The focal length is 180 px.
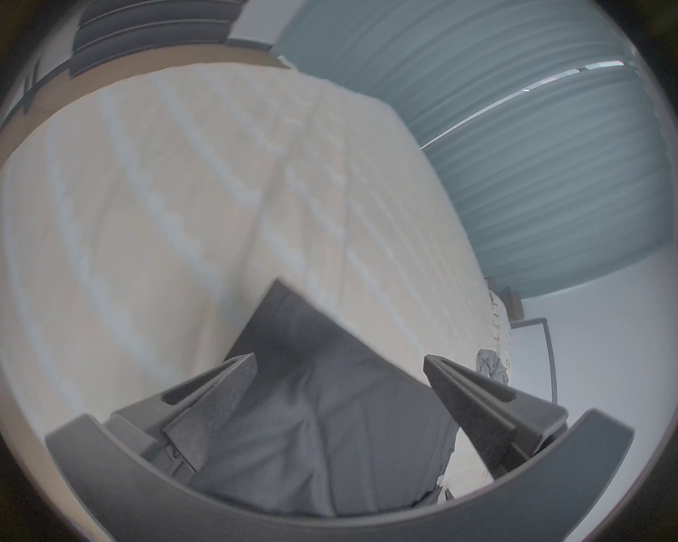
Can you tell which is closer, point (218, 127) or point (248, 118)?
point (218, 127)

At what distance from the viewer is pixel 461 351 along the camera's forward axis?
453 millimetres

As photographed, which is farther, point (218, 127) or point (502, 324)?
point (502, 324)

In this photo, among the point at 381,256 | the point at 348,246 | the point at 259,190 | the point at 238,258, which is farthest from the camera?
the point at 381,256

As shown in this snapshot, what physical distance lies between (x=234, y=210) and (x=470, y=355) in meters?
0.765

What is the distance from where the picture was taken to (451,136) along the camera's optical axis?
958mm

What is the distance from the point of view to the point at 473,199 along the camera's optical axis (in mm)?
1160

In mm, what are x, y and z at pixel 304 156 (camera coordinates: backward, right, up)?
(-235, -48, 163)

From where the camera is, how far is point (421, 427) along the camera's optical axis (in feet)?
0.813

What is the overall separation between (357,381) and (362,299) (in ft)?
0.334

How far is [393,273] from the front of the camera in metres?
0.299

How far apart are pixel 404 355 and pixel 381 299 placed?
0.103 meters

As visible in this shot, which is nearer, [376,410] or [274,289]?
[274,289]

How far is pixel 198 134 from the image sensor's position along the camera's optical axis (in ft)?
0.469

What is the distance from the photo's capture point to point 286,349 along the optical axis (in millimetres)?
149

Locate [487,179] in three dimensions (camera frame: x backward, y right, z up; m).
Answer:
(-1.015, 1.091, 0.668)

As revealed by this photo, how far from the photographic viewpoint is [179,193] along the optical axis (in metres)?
0.125

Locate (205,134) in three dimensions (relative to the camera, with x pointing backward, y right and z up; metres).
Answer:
(-0.149, -0.150, 0.153)

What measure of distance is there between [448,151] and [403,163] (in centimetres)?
91.8

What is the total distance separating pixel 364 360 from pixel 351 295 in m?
0.080

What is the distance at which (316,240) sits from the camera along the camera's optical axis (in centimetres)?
21.1

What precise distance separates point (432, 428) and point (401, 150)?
0.807m

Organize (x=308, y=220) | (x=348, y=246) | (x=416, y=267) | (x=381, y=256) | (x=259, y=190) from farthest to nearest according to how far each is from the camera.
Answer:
(x=416, y=267), (x=381, y=256), (x=348, y=246), (x=308, y=220), (x=259, y=190)
